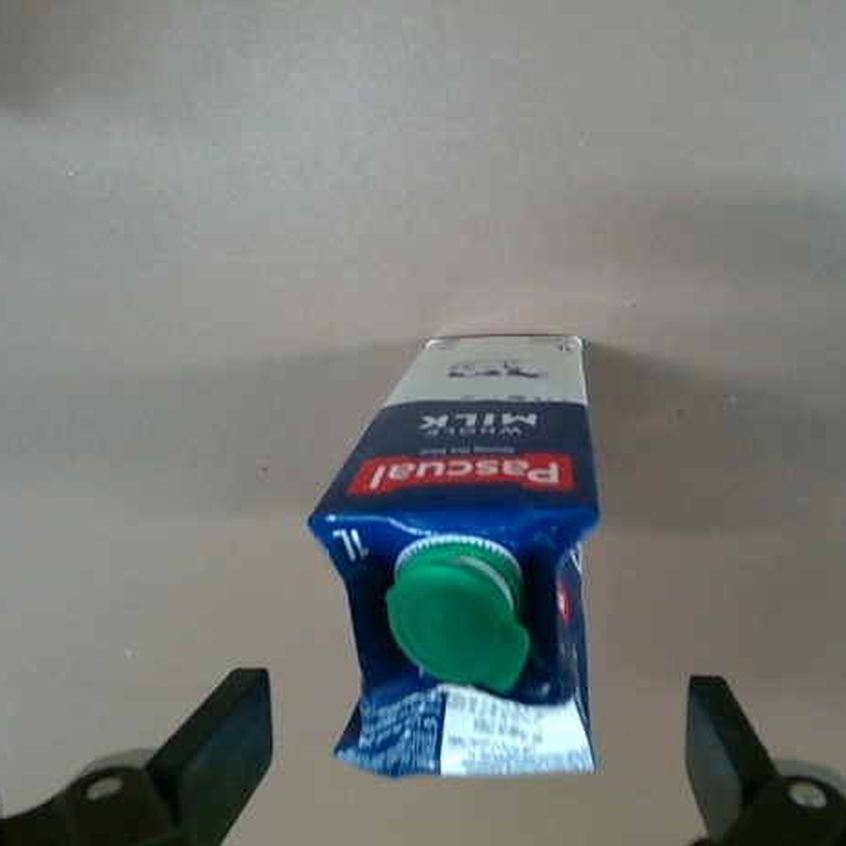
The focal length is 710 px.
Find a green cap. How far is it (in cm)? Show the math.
Location: (455, 594)
Edge pixels: (458, 536), (458, 682)
Apparent span = 682 - 536 = 146 px
Real span ≈ 3.4 cm
Distance = focal length * real span / apparent span = 710 * 3.4 / 146 = 16.5 cm
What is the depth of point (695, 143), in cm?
30.7
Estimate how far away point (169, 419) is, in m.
0.361
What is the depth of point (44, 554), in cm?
39.4
